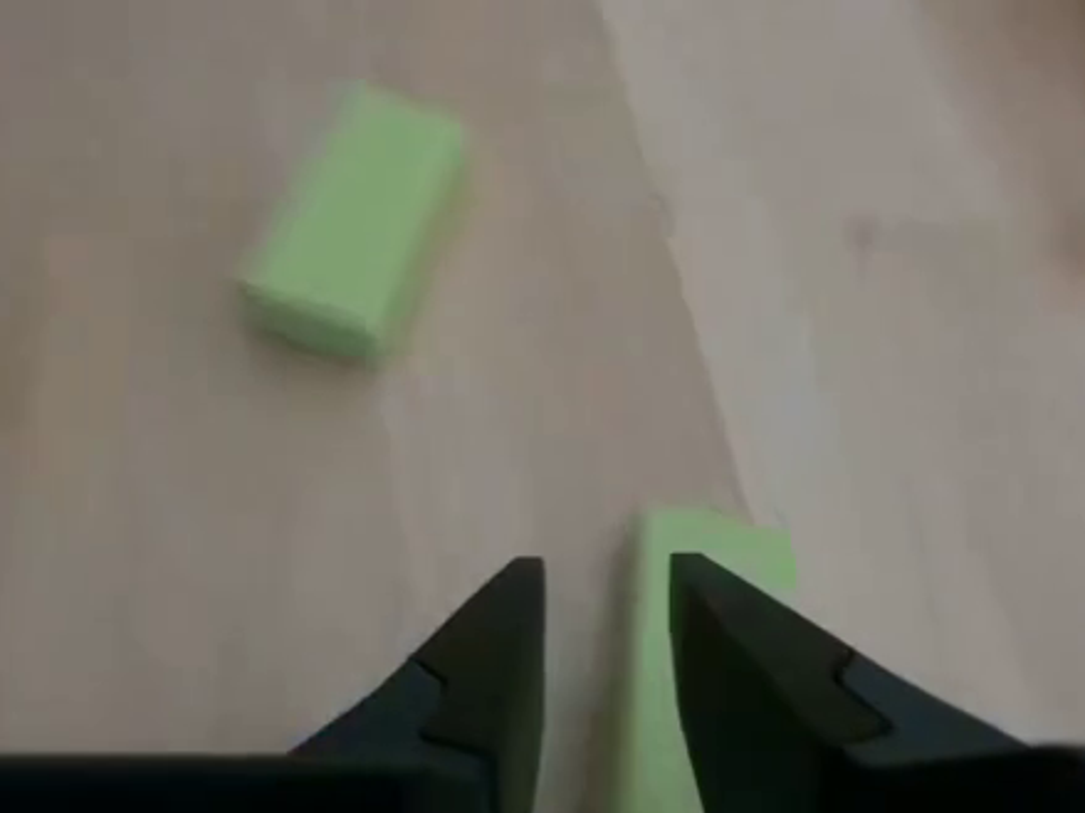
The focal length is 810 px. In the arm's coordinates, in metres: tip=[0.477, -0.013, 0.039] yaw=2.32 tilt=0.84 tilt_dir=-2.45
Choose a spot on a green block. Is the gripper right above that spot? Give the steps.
Green block: at (334, 270)
Going straight down, the gripper lands at: (568, 655)
Gap right in the image ≈ -0.047 m
Gap up in the image ≈ 0.071 m
Image right, in the arm's axes = (cos(yaw), sin(yaw)) = (cos(2.32), sin(2.32)) = (-0.681, 0.732)
Image up, in the arm's axes = (-sin(yaw), cos(yaw)) = (-0.732, -0.681)
Move = gap right × image right + gap up × image up = -0.047 × (-0.681, 0.732) + 0.071 × (-0.732, -0.681) = (-0.020, -0.083) m
Target = tip + move = (0.477, -0.013) + (-0.020, -0.083) = (0.457, -0.096) m
Distance to move = √((-0.020)² + (-0.083)²) = 0.085 m
Lined up (within 0.02 m)? 0.085 ≥ 0.02, so no
